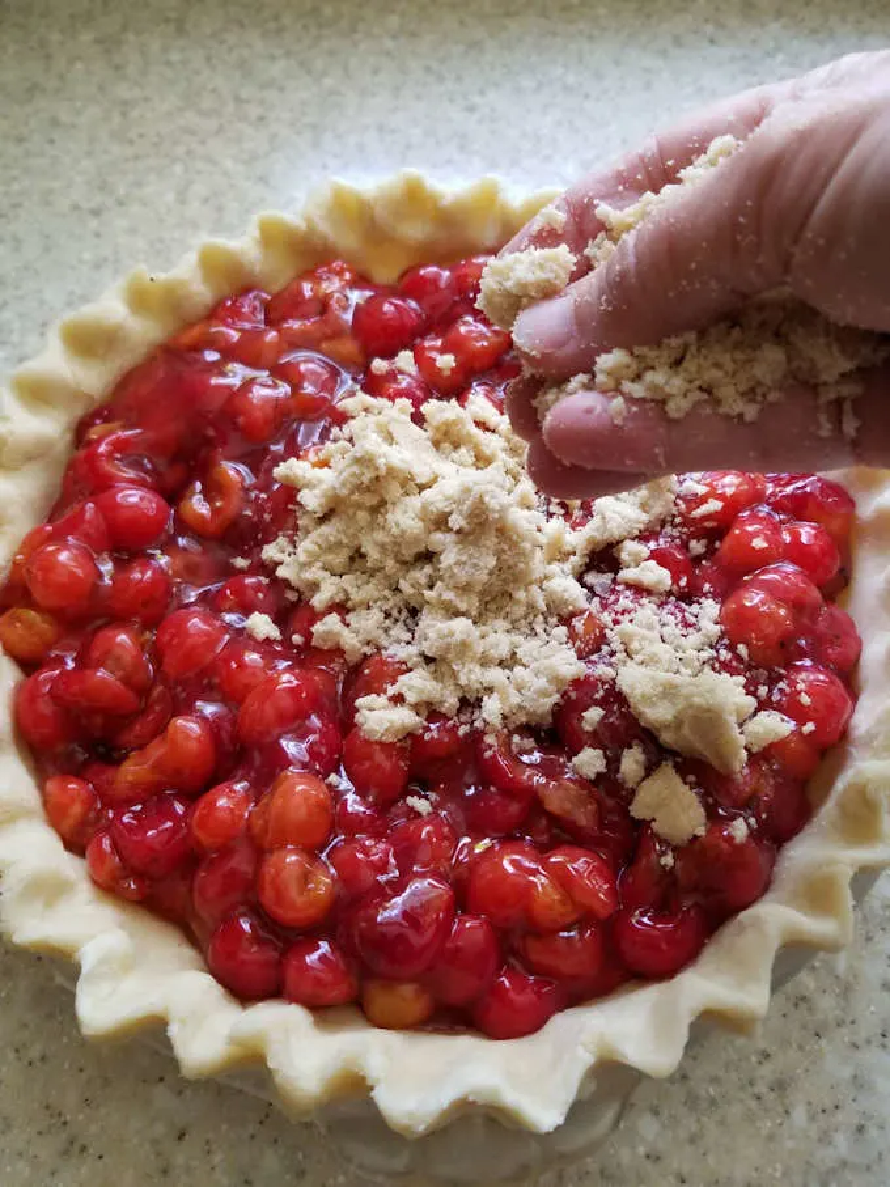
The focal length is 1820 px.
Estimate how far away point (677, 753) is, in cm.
41.3
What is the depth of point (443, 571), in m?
0.421
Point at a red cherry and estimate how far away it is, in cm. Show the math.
Pixel: (403, 928)
Edges: (364, 962), (450, 887)
Apparent span = sqrt((450 - 364)**2 + (962 - 887)**2) = 114 px
Actual span ~ 2.5 cm
Depth = focal length * actual span / apparent span = 1820 * 2.5 / 114 = 39.9 cm
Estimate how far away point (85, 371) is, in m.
0.487
